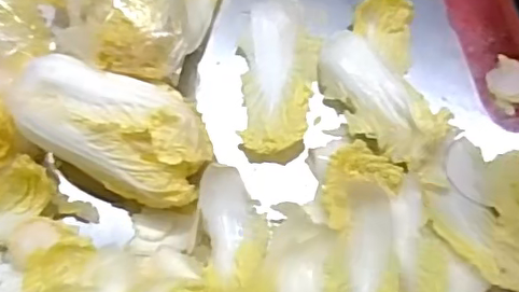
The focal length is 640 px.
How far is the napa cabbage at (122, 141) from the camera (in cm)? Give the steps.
Endpoints: (6, 87), (206, 166)
Physical size ≈ 14.9 cm
Apparent size = √((206 − 6)² + (166 − 87)²) = 215 px
Distance = focal length × physical size / apparent size = 640 × 14.9 / 215 = 44.4 cm
